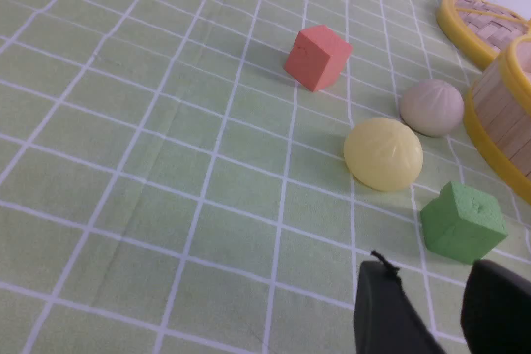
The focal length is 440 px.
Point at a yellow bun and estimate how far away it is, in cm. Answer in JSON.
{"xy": [382, 144], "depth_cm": 29.2}
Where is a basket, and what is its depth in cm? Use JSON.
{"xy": [517, 97], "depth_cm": 36.6}
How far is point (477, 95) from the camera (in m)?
0.418
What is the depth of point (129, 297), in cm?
20.0
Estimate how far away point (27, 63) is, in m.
0.278
